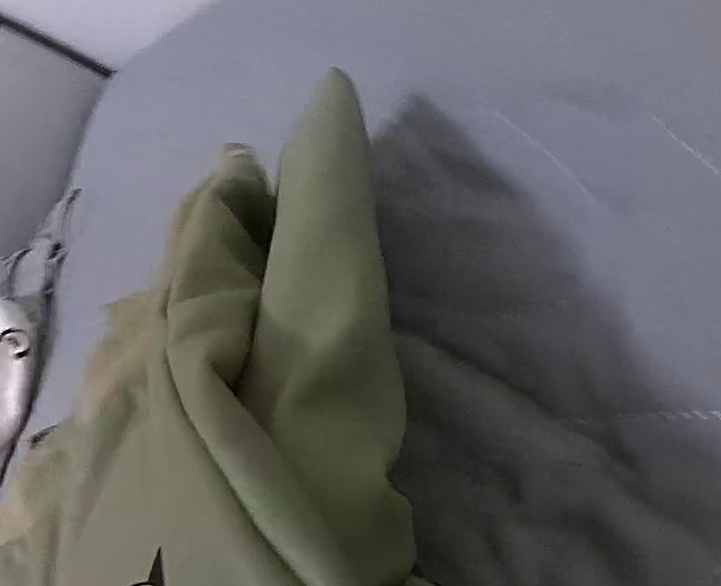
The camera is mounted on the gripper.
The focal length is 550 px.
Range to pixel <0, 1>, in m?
~0.809 m

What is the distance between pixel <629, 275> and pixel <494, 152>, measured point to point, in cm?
~6.9 cm

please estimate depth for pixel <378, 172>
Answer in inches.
~8.9 in

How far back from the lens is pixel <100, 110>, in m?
~0.883 m

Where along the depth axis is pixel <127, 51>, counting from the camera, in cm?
~90.6 cm

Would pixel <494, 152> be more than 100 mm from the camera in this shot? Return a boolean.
True

